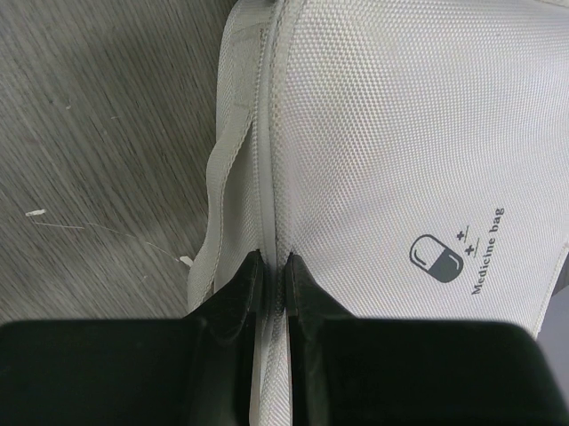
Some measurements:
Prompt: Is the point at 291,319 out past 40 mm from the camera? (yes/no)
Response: yes

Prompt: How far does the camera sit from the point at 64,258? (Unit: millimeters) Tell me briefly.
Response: The point at 64,258 is at a depth of 183 mm.

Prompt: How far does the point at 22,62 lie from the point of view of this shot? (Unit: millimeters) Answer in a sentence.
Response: The estimated depth of the point at 22,62 from the camera is 148 mm.

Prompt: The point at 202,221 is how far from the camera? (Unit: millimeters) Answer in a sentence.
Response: Along the camera's viewing axis, the point at 202,221 is 209 mm out.

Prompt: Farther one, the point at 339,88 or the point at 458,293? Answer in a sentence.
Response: Ranking the point at 339,88 and the point at 458,293 by depth, the farther comes out as the point at 458,293.

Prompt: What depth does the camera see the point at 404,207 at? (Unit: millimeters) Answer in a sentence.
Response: The estimated depth of the point at 404,207 from the camera is 156 mm.

